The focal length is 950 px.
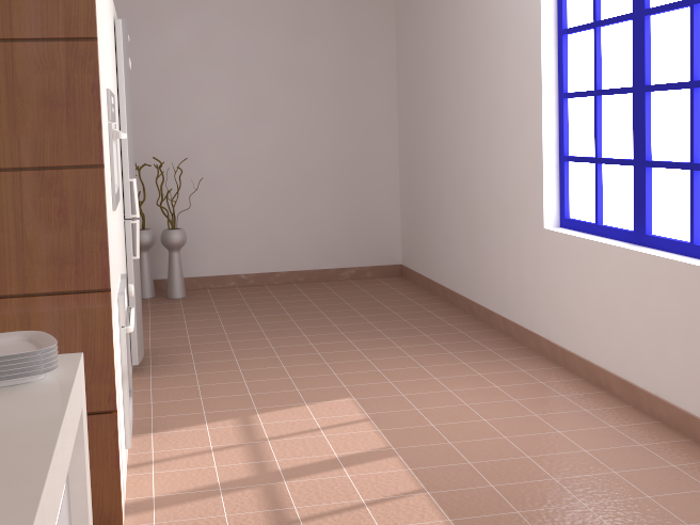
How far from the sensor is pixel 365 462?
147 inches

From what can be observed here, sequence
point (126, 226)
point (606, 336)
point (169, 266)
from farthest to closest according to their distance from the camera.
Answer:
point (169, 266)
point (126, 226)
point (606, 336)

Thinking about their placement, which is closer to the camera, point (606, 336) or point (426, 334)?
point (606, 336)

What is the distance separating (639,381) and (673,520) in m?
1.22

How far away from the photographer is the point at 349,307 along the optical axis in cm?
682

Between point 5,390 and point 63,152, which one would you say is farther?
point 63,152

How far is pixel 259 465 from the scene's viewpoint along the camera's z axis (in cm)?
372

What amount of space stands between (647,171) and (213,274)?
172 inches

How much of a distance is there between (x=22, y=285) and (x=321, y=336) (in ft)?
10.1

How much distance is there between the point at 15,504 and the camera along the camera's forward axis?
51.9 inches

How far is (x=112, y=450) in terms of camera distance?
3.12m

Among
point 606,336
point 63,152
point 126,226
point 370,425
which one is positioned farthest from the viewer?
point 126,226

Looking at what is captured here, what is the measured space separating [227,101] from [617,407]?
4.46 metres

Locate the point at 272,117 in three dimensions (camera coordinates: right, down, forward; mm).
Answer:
(-641, -1197, 7769)

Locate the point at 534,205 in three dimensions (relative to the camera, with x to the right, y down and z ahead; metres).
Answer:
(1.03, -0.32, 5.30)

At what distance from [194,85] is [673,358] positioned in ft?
15.8

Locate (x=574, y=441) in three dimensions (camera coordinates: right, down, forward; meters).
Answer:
(0.91, 0.72, 3.90)

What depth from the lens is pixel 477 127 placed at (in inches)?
240

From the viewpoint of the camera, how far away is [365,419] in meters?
4.25

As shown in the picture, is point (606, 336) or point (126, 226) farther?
point (126, 226)

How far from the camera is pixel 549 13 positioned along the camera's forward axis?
503 centimetres

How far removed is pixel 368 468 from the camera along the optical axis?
12.0ft

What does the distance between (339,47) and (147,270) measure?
2420 millimetres
